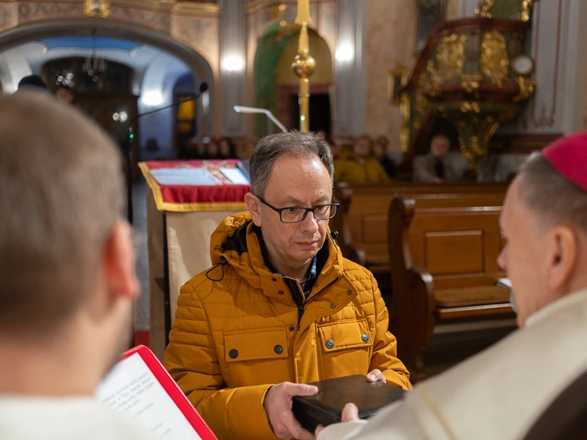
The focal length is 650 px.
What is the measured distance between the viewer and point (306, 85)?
3167 mm

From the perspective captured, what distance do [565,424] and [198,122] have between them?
16.0 metres

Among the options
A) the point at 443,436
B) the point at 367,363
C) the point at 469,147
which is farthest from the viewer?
the point at 469,147

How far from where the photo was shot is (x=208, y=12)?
1489 cm

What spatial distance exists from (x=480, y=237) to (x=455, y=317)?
71cm

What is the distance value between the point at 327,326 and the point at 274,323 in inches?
6.1

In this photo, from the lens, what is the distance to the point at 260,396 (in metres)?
1.57

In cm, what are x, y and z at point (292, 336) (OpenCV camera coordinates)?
(0, 32, 180)

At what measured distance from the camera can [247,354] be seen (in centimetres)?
177

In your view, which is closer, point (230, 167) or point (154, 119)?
point (230, 167)

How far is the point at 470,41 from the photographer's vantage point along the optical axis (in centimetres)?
755

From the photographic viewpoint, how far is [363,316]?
1905mm

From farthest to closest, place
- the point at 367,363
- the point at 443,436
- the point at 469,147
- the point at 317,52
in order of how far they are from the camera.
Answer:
the point at 317,52, the point at 469,147, the point at 367,363, the point at 443,436

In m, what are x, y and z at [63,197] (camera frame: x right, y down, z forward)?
(-0.20, -0.02, 0.56)

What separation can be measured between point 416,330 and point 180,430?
10.2 feet

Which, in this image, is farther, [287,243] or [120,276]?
[287,243]

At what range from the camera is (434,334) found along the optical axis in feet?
18.2

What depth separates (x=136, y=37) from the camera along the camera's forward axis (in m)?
14.9

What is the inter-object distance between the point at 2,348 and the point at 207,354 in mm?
1229

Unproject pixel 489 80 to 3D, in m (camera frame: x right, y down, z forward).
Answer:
(2.27, -1.61, 7.42)

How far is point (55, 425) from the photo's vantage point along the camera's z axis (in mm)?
576

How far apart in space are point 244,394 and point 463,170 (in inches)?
301

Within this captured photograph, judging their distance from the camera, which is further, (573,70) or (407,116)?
(407,116)
